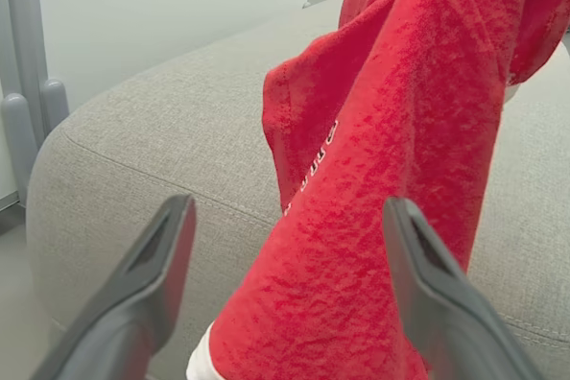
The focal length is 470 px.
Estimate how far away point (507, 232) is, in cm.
35.5
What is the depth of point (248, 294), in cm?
18.5
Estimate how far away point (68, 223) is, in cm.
41.8
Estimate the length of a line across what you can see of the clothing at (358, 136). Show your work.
True span ≈ 11.5 cm
Endpoints: (264, 102), (486, 182)
Apparent span = sqrt((486 - 264)^2 + (182 - 102)^2) = 236 px
